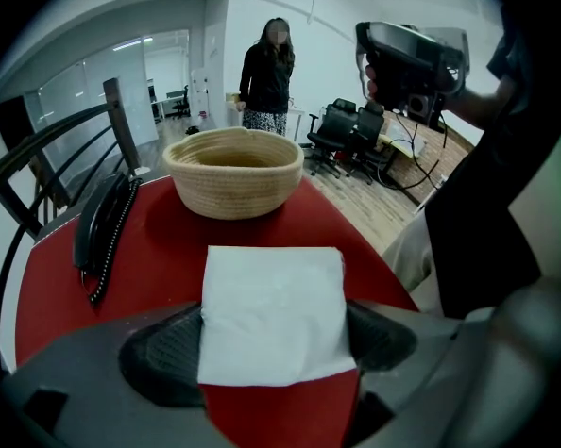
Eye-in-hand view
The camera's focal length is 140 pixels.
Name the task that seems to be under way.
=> Handling a folded white cloth or napkin
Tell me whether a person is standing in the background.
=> Yes, a person in a dark top is standing in the background.
depth of the woven container at 234,173
Report lengths in centimeters.
=> 14.3 centimeters
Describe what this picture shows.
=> A gripper holds a square white item over a red surface with a woven basket and a black handset-like object on it, while people and office chairs are visible in the room beyond.
